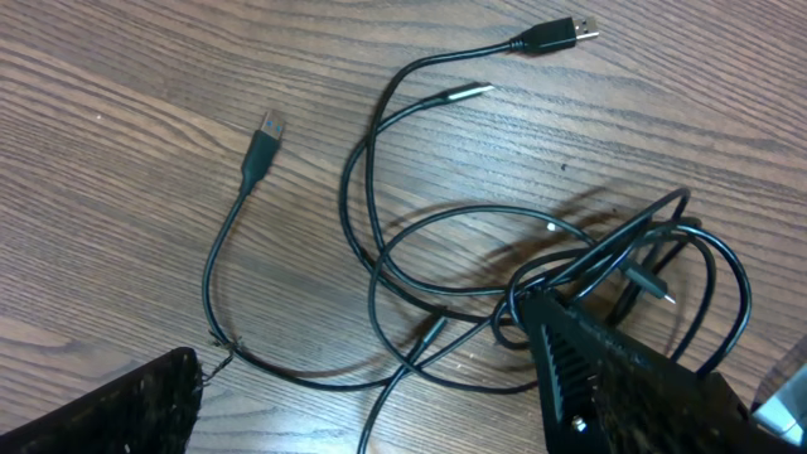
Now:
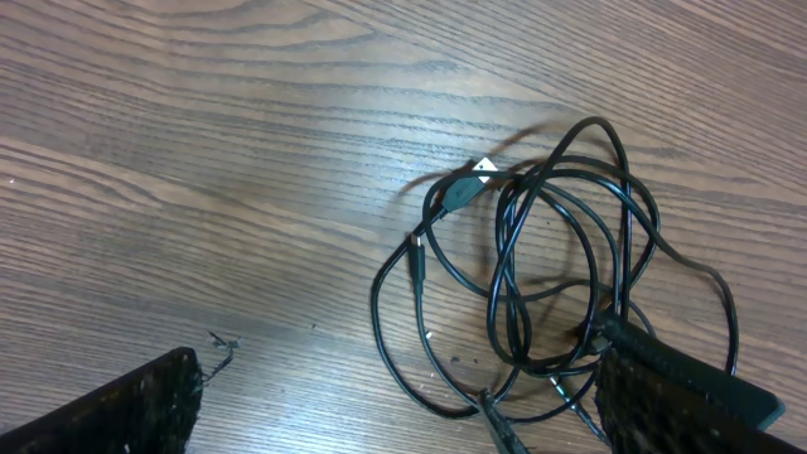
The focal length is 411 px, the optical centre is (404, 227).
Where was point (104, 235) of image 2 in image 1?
[170, 175]
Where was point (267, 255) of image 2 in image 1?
[318, 211]
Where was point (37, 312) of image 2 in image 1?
[108, 240]
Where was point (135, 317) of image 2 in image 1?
[190, 257]
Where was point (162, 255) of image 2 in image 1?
[220, 200]
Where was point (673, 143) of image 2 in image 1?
[775, 134]
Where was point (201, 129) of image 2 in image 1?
[267, 80]
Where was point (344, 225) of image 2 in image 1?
[397, 189]
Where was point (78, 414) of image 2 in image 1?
on the gripper
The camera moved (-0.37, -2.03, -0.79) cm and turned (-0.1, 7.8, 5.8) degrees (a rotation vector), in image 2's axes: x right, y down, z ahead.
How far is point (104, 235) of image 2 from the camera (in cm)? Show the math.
Same point in image 1: (170, 175)
Lens distortion: small
Without the rotation = (170, 175) rotated by (0.1, -7.8, -5.8) degrees = (84, 198)
Parallax in y = 198 - 235 = -37 px
Pixels from centre = 198 - 227 = -29 px
Depth = (focal length * move down - pixels from centre * move ahead) / parallax = (411 * (-2.03) - (-29) * (-0.79)) / (-37) = (-834.33 - 22.91) / (-37) = -857.24 / (-37) = 23.2 cm
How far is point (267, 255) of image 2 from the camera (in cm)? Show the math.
Same point in image 1: (318, 211)
Lens distortion: small
Without the rotation = (318, 211) rotated by (0.1, -7.8, -5.8) degrees = (256, 222)
Parallax in y = 222 - 255 = -33 px
Pixels from centre = 222 - 227 = -5 px
Depth = (focal length * move down - pixels from centre * move ahead) / parallax = (411 * (-2.03) - (-5) * (-0.79)) / (-33) = (-834.33 - 3.95) / (-33) = -838.28 / (-33) = 25.4 cm
